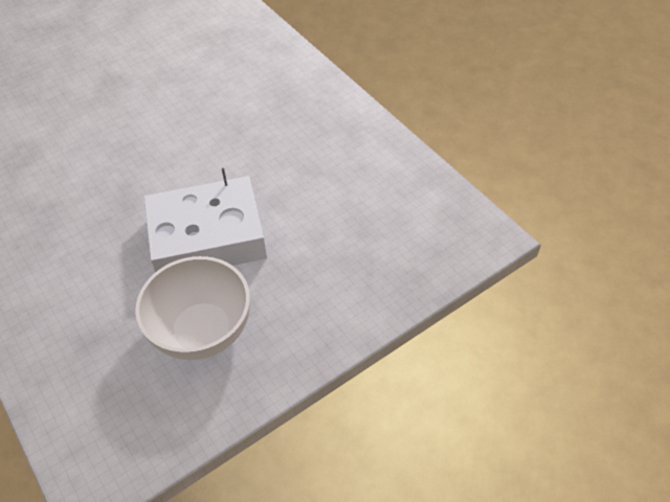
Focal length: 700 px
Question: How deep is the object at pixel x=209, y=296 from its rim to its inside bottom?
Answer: 57 mm

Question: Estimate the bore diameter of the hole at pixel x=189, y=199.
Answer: 21 mm

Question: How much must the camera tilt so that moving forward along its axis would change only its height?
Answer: 37 degrees

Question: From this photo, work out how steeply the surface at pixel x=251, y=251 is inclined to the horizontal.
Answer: 90 degrees

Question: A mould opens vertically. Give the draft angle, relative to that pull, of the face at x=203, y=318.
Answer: 90 degrees

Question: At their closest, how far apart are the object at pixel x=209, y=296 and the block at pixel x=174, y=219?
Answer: 23 mm

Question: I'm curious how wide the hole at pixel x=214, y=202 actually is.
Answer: 15 mm

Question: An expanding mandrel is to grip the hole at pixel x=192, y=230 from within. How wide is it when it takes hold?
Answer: 20 mm

